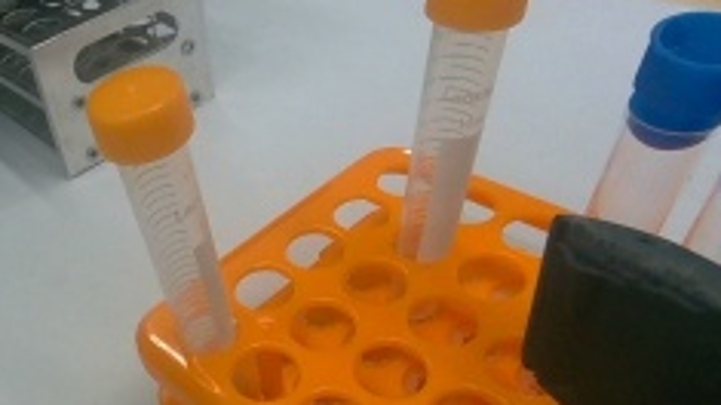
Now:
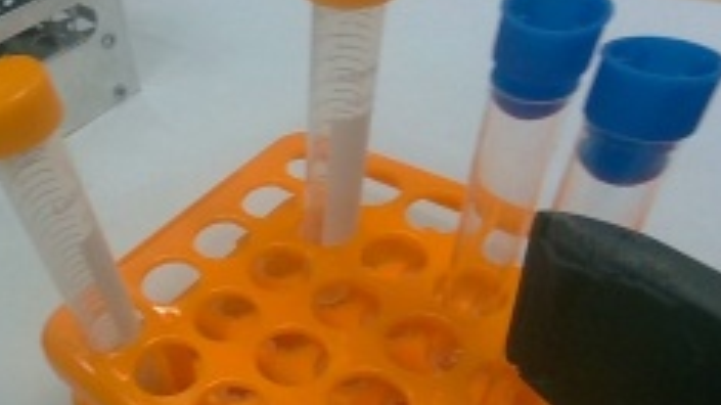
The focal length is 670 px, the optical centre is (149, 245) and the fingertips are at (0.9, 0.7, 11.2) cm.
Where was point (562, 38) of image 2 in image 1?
[716, 71]
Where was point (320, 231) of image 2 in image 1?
[416, 247]
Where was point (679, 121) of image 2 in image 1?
out of view
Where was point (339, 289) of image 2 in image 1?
[429, 306]
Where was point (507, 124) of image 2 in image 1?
[641, 152]
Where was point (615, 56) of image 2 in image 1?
out of view
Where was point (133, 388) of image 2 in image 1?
[230, 391]
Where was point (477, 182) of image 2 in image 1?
[597, 208]
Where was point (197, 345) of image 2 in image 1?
[293, 352]
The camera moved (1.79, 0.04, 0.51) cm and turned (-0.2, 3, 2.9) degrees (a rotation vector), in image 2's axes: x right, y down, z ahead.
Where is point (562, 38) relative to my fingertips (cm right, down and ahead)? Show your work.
Match in image 1: (716, 71)
Lens distortion: small
With the camera's turn undone = (716, 71) rotated by (0.2, -3, -2.9) degrees = (650, 49)
Disparity in x = 650 - 562 = 88 px
Pixels from centre = 650 - 149 = 501 px
Depth = (focal length * move right - pixels from centre * move ahead) / disparity = (670 * 1.79 - 501 * 0.51) / 88 = (1199.3 - 255.51) / 88 = 943.79 / 88 = 10.7 cm
Right of the camera = (x - centre x) * depth / focal length = (562 - 149) * 10.7 / 670 = 6.6 cm
Down from the camera = (y - centre y) * depth / focal length = (38 - 245) * 10.7 / 670 = -3.3 cm
From the fingertips = (right, down, depth) - fingertips = (6.6, -3.3, 10.7) - (0.9, 0.7, 11.2) = (5.7, -4.0, -0.5) cm
Between the fingers? no
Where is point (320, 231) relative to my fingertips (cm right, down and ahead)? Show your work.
Match in image 1: (416, 247)
Lens distortion: small
With the camera's turn undone = (416, 247) rotated by (0.2, -3, -2.9) degrees = (376, 232)
Disparity in x = 376 - 320 = 56 px
Pixels from centre = 376 - 149 = 227 px
Depth = (focal length * move right - pixels from centre * move ahead) / disparity = (670 * 1.79 - 227 * 0.51) / 56 = (1199.3 - 115.77) / 56 = 1083.53 / 56 = 19.3 cm
Right of the camera = (x - centre x) * depth / focal length = (320 - 149) * 19.3 / 670 = 4.9 cm
Down from the camera = (y - centre y) * depth / focal length = (231 - 245) * 19.3 / 670 = -0.4 cm
From the fingertips = (right, down, depth) - fingertips = (4.9, -0.4, 19.3) - (0.9, 0.7, 11.2) = (4.0, -1.1, 8.1) cm
Between the fingers? no
